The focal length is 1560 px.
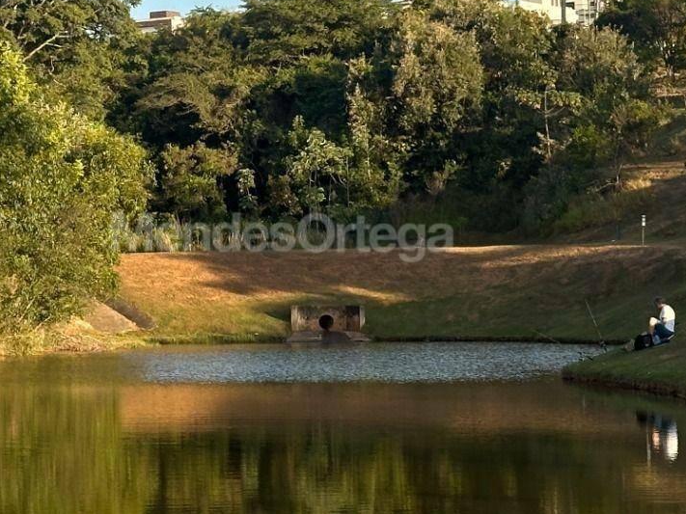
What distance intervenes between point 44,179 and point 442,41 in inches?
1523

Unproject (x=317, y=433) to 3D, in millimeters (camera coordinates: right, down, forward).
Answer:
(-449, 3065, 27358)

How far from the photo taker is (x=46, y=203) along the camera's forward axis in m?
45.2

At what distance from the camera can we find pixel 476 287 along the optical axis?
57718 millimetres

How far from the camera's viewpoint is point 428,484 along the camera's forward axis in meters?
21.0

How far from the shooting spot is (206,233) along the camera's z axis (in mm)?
70830

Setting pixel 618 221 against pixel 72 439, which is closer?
pixel 72 439

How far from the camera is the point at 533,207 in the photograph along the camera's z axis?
72295mm

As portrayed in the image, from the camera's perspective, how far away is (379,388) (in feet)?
122

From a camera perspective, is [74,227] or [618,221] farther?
[618,221]

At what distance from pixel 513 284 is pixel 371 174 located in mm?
20359

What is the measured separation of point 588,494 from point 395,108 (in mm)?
59994

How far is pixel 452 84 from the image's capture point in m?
78.2

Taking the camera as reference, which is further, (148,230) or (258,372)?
(148,230)

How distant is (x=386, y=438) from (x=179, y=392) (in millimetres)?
10430

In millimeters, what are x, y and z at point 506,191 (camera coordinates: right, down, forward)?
(7824, -3182, 75955)

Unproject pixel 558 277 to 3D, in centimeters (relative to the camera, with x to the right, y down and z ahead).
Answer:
(765, 70, 5659)

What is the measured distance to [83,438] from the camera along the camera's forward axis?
87.3ft

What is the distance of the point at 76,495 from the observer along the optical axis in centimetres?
2011

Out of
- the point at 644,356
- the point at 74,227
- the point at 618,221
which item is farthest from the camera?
the point at 618,221

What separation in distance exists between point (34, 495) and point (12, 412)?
11560 mm

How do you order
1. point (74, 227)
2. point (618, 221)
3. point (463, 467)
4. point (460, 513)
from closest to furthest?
point (460, 513) → point (463, 467) → point (74, 227) → point (618, 221)

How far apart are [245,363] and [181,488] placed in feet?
82.8
